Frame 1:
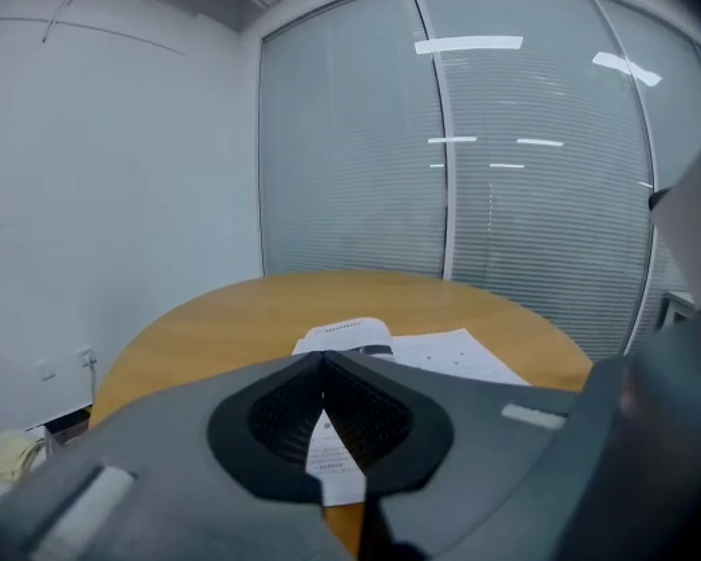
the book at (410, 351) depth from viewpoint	34.3 centimetres.
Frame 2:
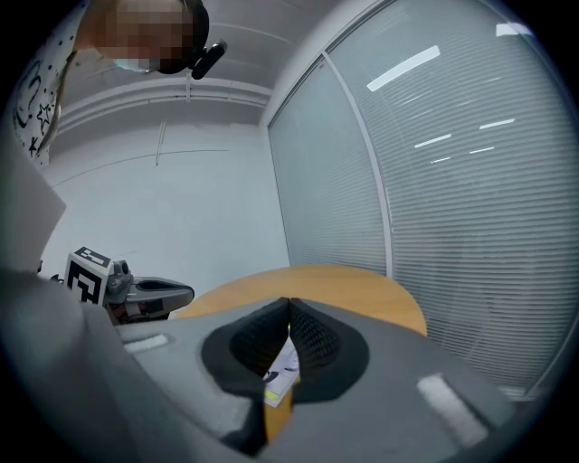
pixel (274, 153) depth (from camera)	154.0 centimetres.
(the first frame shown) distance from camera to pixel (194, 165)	85.9 centimetres.
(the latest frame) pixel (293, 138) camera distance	119.0 centimetres.
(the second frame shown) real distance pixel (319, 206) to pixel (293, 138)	74.9 centimetres.
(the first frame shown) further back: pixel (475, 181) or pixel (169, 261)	Pixel (169, 261).
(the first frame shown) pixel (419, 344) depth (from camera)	36.4 centimetres.
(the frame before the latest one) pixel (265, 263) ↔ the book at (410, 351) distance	118.0 centimetres.
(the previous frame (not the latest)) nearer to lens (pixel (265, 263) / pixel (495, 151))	Pixel (495, 151).
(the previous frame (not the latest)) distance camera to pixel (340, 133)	86.8 centimetres.
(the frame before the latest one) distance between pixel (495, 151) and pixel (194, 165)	156.3 centimetres.
